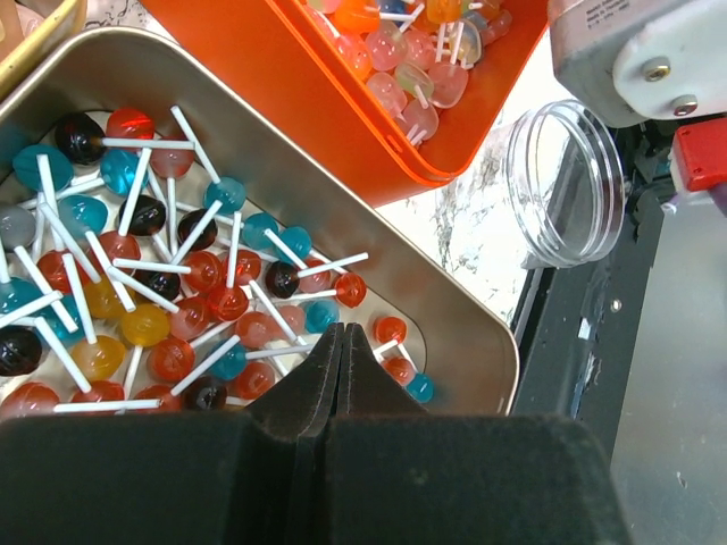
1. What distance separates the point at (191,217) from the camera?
approx. 15.4 cm
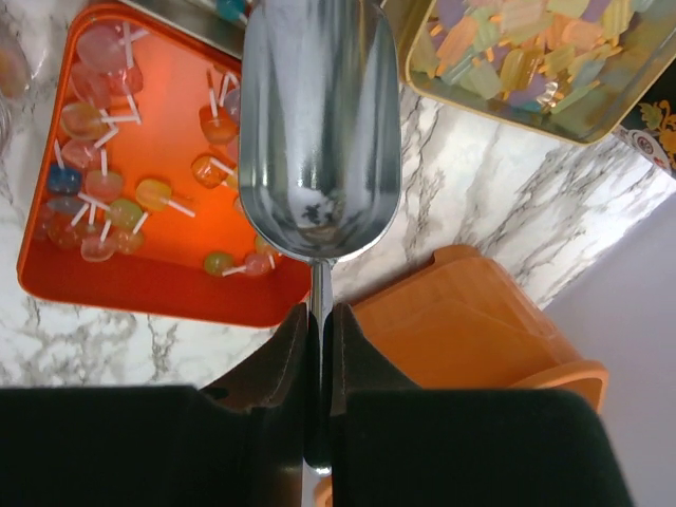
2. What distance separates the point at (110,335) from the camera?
approx. 37.9 cm
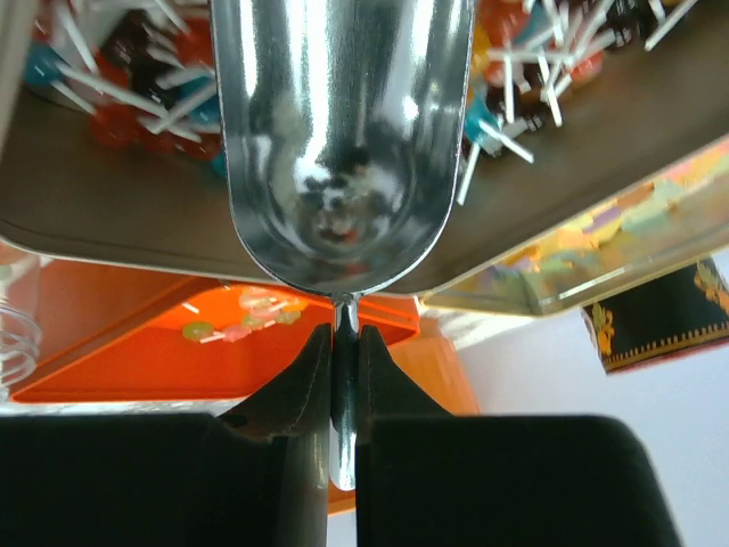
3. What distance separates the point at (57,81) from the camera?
approx. 13.2 cm
